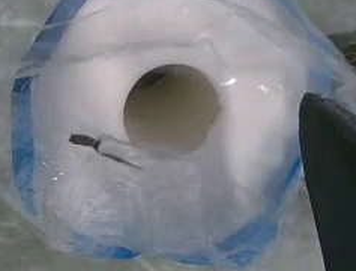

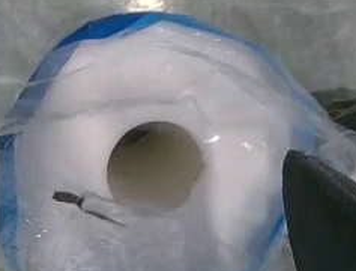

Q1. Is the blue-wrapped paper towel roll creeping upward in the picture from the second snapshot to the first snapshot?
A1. yes

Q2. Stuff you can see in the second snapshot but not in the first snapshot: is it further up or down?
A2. up

